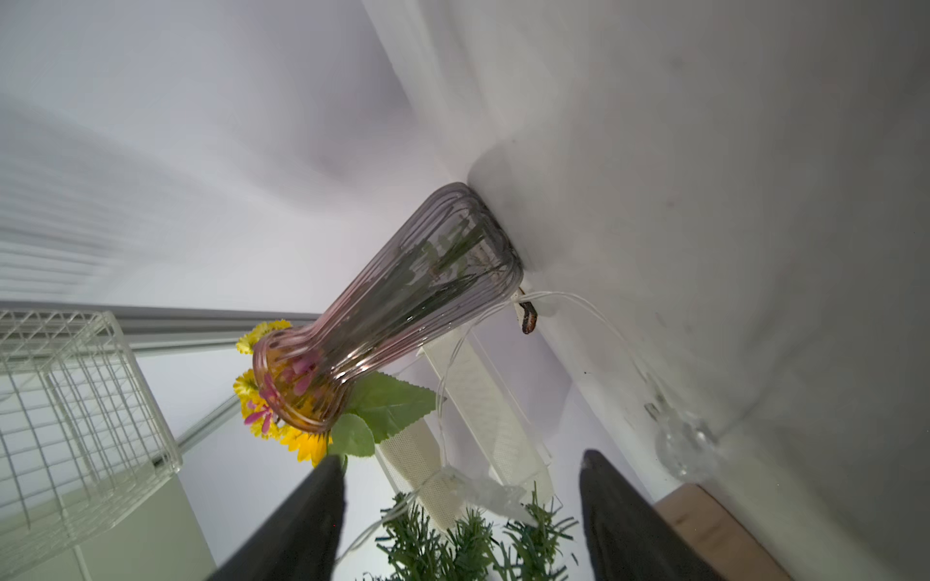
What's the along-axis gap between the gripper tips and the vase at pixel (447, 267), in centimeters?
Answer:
16.4 cm.
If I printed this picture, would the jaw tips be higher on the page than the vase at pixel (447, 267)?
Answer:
No.
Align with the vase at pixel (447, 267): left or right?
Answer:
Left.
